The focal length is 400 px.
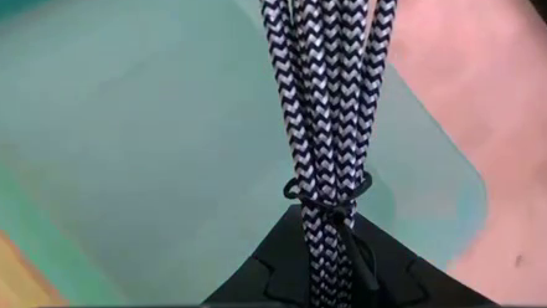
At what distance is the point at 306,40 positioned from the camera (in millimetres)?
75

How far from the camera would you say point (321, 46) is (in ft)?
0.247

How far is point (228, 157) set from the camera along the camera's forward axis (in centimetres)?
24.4

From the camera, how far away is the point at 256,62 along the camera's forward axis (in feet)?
0.860

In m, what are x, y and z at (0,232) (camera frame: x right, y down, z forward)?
(-0.135, 0.039, 0.200)

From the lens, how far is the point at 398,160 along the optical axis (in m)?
0.281

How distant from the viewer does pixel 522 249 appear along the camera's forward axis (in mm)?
301

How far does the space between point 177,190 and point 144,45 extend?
90 mm

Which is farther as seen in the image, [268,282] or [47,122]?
[47,122]

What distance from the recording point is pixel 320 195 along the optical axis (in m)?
0.083

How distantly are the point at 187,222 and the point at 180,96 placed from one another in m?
0.075

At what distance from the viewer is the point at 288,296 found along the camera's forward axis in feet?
0.200

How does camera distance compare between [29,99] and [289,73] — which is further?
[29,99]

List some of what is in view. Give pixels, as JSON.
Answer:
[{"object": "black-and-white braided cable", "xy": [318, 58]}]

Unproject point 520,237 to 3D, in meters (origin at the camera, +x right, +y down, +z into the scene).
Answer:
(0.189, 0.064, 0.303)

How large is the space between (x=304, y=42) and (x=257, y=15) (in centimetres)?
20.9

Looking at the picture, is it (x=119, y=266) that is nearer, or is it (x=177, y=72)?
(x=119, y=266)
